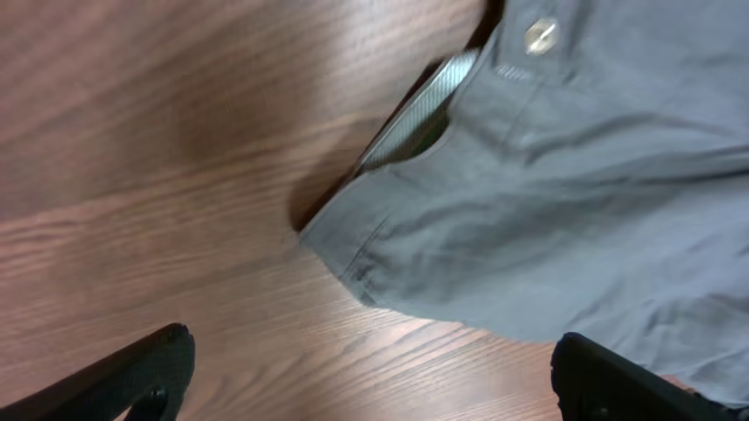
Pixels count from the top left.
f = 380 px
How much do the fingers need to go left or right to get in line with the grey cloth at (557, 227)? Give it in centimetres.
right: 12.2 centimetres

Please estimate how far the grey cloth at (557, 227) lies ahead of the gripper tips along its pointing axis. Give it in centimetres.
15.2 centimetres

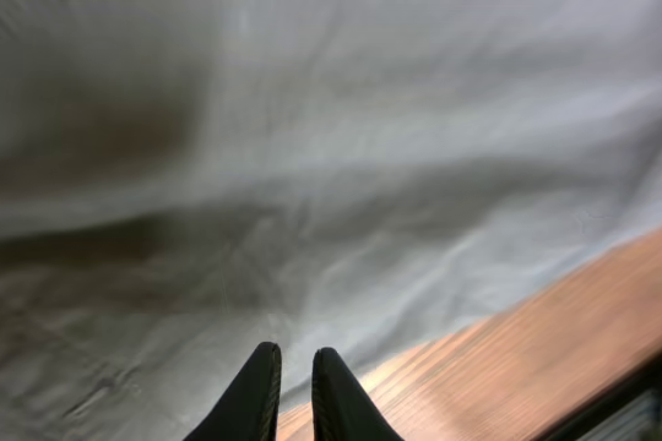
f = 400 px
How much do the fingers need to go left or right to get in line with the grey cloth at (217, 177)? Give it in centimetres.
left: 3.3 centimetres

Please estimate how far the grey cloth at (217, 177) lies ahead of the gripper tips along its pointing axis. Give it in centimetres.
8.2 centimetres

